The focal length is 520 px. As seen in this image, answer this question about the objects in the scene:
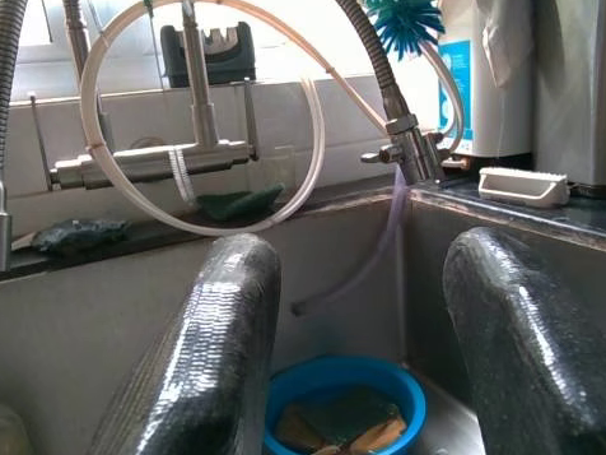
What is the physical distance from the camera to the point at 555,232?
0.393 metres

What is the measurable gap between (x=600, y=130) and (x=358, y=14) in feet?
0.772

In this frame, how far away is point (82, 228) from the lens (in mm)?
453

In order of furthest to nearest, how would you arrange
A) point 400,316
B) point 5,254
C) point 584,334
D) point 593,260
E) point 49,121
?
point 400,316 > point 49,121 > point 593,260 > point 5,254 > point 584,334

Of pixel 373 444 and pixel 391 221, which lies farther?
pixel 391 221

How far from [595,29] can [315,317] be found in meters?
0.377

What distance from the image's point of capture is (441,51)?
1.822ft

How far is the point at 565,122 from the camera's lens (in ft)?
1.518

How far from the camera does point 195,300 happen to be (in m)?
0.070

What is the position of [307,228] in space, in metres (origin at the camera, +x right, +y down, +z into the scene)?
(0.005, 0.000, 0.535)

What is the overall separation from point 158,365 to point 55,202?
45.8cm

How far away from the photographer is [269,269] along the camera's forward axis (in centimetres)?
9.1

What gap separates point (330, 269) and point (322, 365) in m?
0.101

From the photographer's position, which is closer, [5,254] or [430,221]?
[5,254]

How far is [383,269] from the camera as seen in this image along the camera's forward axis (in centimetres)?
58.0

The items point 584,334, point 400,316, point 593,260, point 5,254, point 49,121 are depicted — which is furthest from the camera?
point 400,316

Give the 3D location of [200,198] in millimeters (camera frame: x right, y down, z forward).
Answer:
(-98, -29, 500)

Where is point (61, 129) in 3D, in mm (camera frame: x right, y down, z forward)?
(-213, -87, 465)

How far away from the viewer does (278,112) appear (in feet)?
1.792

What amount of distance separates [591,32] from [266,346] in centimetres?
46.5

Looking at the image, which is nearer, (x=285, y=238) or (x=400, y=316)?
(x=285, y=238)

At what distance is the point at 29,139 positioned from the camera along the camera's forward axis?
454mm

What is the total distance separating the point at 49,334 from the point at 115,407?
1.419ft
